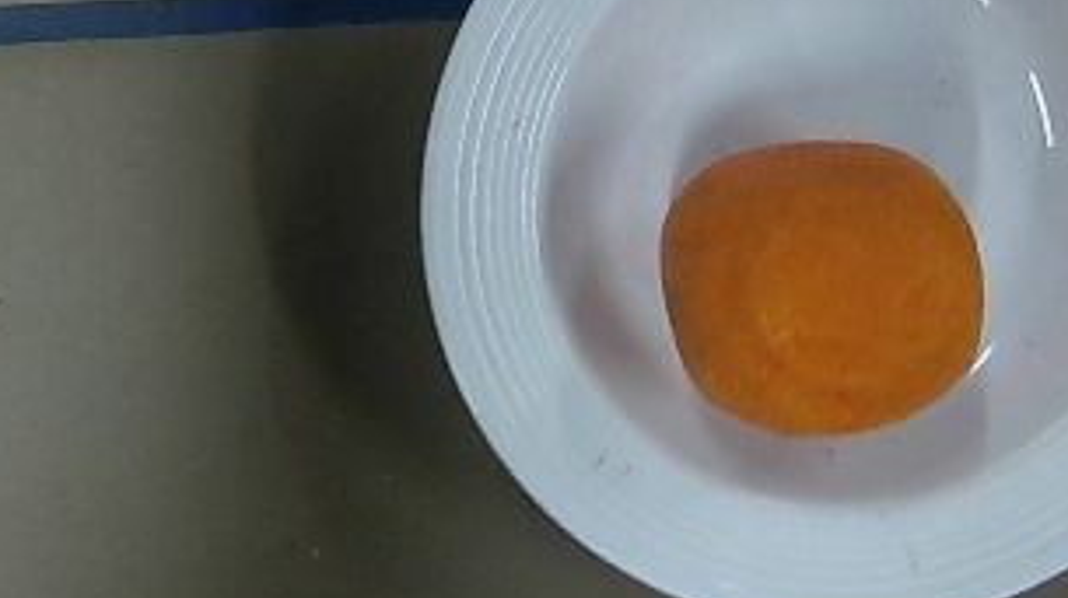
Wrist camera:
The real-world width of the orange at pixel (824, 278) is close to 0.072 m.
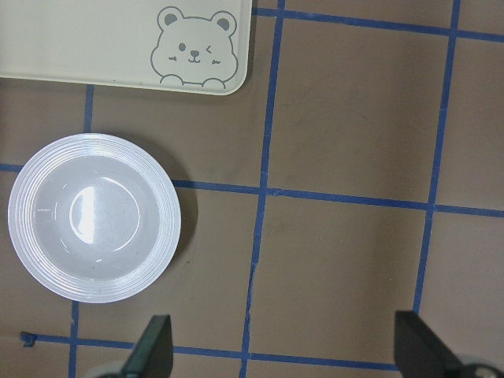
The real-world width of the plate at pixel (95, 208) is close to 0.222 m.
